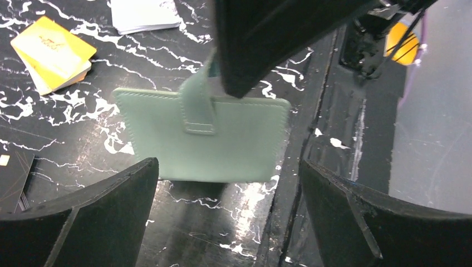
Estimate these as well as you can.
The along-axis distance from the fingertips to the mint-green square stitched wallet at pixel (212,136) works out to 0.014 m.
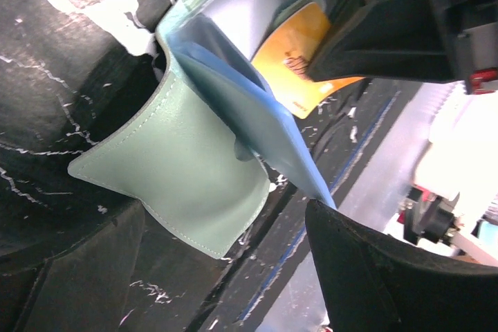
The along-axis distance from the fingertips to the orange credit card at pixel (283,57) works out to 0.075 m.
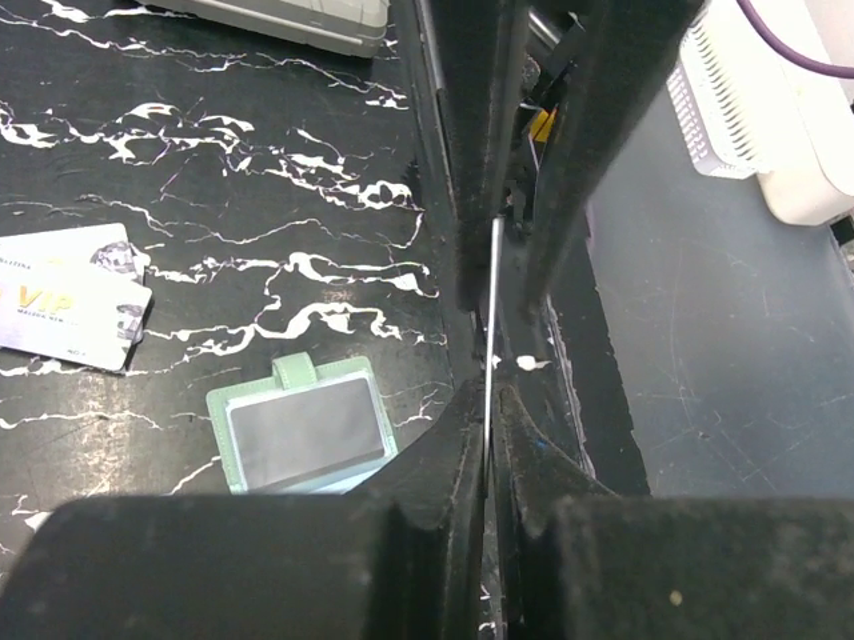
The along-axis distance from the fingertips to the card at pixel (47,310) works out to 0.133 m.
